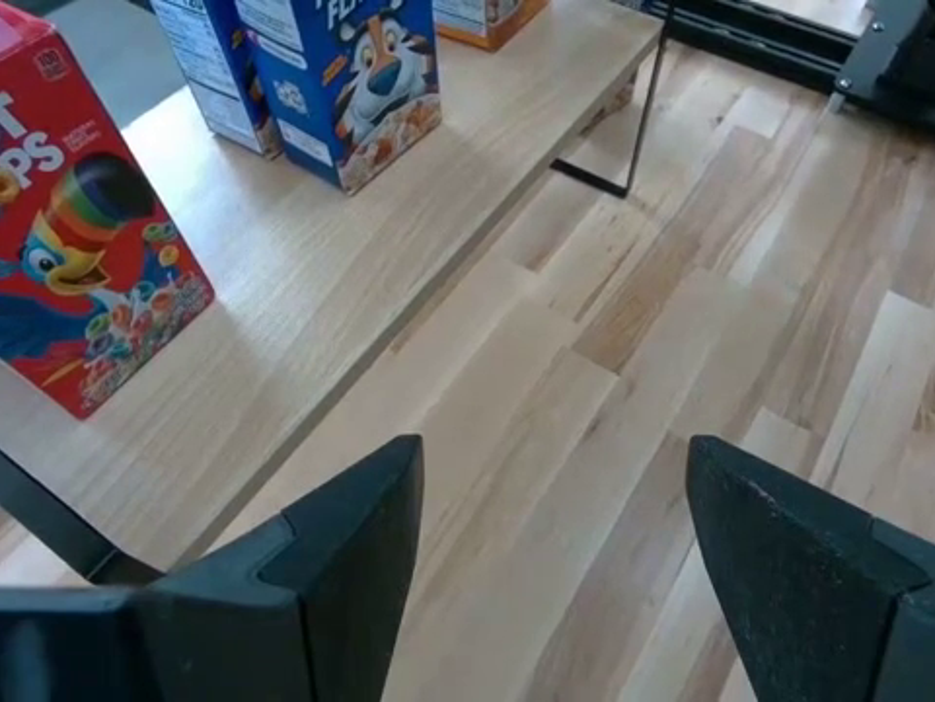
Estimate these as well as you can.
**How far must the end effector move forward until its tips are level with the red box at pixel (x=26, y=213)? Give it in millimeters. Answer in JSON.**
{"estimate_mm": 92}

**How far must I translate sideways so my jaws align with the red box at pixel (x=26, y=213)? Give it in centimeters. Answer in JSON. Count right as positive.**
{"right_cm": -15.4}

